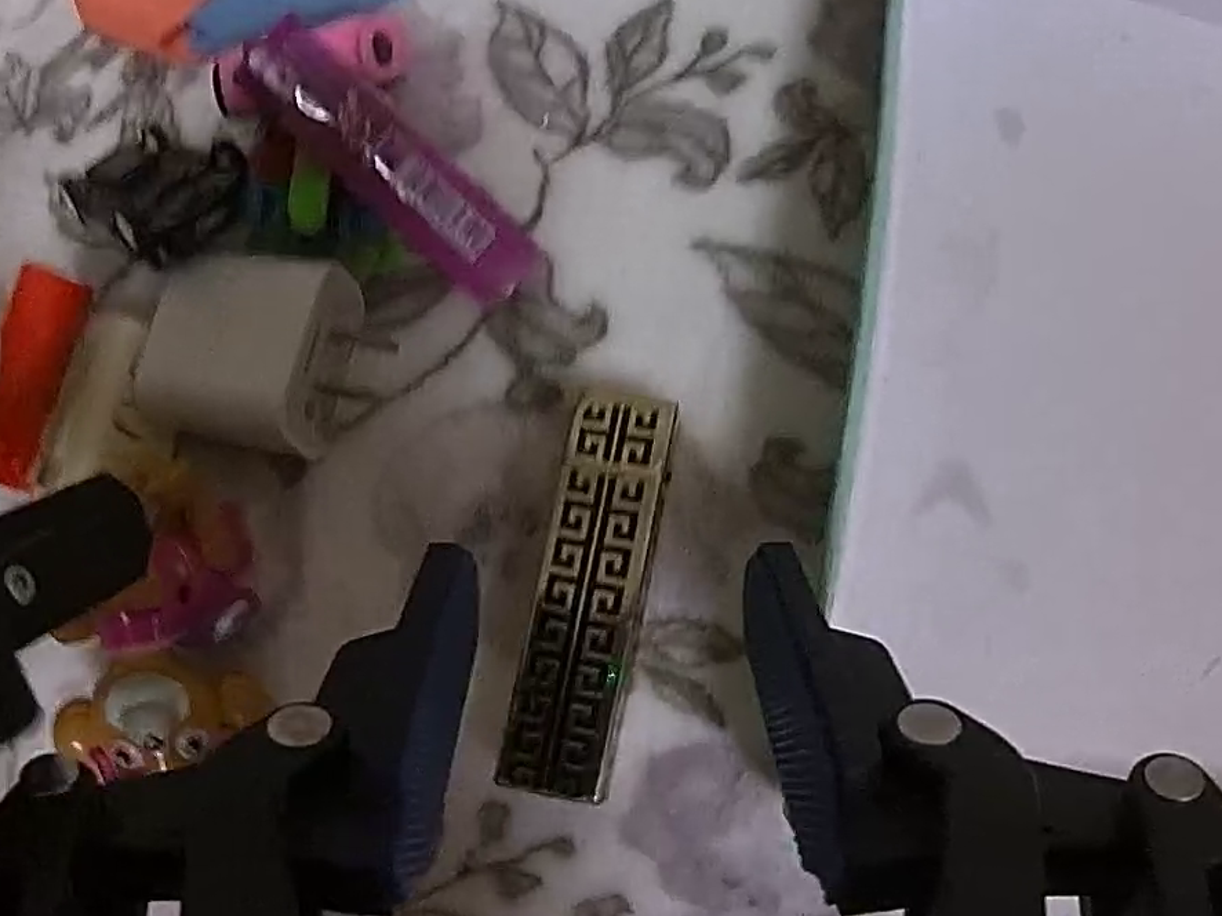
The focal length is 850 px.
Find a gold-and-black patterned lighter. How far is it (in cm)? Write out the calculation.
Location: (578, 662)
Edges: (538, 584), (642, 606)
Apparent size = sqrt((642 - 538)^2 + (606 - 584)^2) = 106 px
Physical size: about 2.0 cm
Distance = focal length * physical size / apparent size = 850 * 2.0 / 106 = 16.0 cm
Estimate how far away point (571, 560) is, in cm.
15.8
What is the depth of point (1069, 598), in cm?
15.2
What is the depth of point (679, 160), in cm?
20.3
